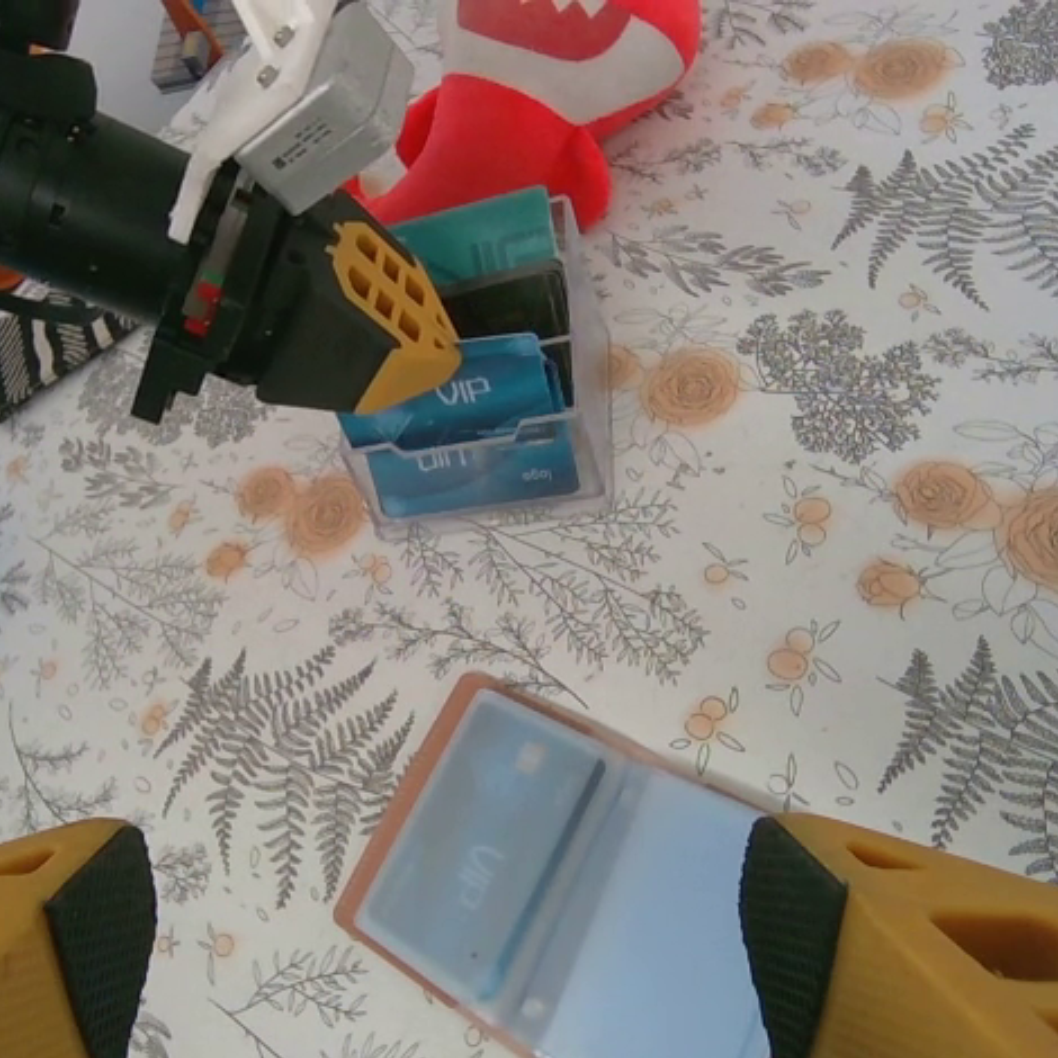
Measured from the camera, the closer of the card holder at (x=548, y=879) and the red plush toy is the card holder.
Measured along its longest side, the grey-blue credit card at (x=473, y=861) is about 9.4 centimeters.
The distance of the card holder at (x=548, y=879) from the red plush toy at (x=548, y=77) is about 34.5 centimeters.
